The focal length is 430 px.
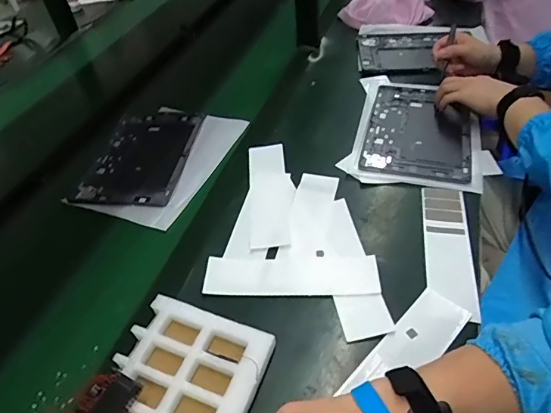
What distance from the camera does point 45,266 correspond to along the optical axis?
28.43 inches

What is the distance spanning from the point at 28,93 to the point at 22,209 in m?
0.576

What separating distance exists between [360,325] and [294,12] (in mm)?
673

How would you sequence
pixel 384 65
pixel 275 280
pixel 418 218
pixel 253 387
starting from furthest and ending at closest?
pixel 384 65 → pixel 418 218 → pixel 275 280 → pixel 253 387

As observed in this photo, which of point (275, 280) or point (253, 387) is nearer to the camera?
point (253, 387)

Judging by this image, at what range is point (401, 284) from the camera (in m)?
0.512

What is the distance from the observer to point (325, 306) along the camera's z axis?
0.511 meters

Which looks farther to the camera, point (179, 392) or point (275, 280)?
point (275, 280)

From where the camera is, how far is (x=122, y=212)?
2.123 ft

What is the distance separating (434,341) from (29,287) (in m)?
0.625

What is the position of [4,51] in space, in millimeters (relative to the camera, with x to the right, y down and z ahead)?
(-690, -396, 1090)

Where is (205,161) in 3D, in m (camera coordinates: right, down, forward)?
(-0.117, -0.075, 0.714)

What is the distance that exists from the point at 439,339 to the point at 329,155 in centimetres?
34.4

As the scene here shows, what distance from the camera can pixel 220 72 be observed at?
2.928ft

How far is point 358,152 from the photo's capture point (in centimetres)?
69.2

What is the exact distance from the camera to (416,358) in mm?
462

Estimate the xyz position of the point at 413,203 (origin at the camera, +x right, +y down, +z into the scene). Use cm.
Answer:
(20.0, -0.5, 62.1)

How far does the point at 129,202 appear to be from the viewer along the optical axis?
662 millimetres

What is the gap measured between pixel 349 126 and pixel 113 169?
416 mm

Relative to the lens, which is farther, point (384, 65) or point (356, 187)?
point (384, 65)

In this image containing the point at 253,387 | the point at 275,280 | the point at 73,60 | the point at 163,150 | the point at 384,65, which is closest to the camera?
the point at 253,387

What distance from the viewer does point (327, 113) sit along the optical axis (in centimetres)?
78.5

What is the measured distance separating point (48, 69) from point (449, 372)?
1235 millimetres
